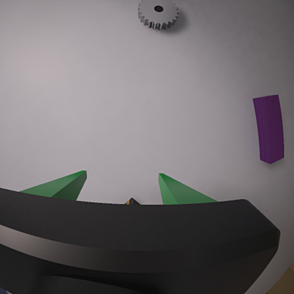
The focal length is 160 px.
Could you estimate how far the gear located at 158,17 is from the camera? Approximately 17.4 cm
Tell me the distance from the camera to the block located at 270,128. Approximately 19.9 cm
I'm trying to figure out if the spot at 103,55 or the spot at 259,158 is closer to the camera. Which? The spot at 103,55
